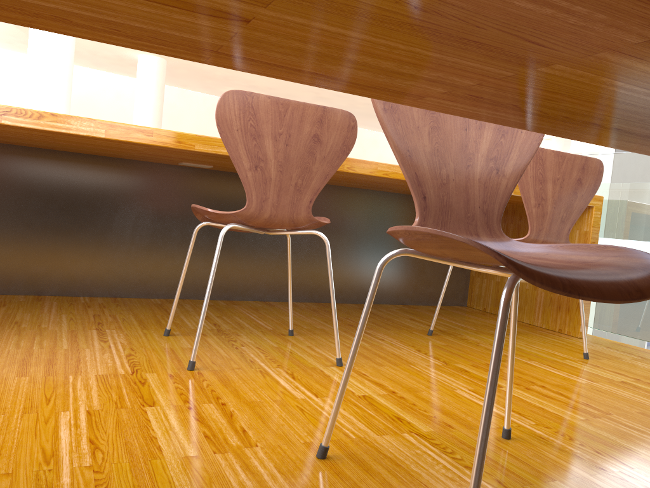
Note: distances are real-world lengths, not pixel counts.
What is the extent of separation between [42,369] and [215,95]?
9999 millimetres

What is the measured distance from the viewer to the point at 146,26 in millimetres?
501

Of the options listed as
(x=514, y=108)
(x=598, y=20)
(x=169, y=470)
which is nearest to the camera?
(x=598, y=20)

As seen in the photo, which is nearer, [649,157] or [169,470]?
[169,470]

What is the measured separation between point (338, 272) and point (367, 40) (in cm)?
222

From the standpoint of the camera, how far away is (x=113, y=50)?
8.50m

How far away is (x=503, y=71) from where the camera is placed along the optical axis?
53cm

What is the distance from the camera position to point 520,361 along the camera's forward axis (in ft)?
6.02

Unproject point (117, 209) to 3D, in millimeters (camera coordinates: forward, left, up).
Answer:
(2240, 825, 138)

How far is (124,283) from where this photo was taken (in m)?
2.27

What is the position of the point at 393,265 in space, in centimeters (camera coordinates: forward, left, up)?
(281, -34, -11)

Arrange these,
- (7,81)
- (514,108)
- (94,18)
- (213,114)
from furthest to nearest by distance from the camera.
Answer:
(213,114) → (7,81) → (514,108) → (94,18)

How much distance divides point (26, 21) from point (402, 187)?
1921mm

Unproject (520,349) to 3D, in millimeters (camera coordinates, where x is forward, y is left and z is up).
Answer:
(2017, -699, -379)

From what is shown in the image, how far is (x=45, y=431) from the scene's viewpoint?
947 millimetres

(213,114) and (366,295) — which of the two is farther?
(213,114)

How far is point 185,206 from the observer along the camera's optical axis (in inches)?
92.6

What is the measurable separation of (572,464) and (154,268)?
5.77ft

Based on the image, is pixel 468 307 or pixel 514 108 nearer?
pixel 514 108

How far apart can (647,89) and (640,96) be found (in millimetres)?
26

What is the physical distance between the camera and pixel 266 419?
1.10m

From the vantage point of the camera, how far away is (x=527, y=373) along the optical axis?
168 cm

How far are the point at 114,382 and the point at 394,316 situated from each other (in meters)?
1.45
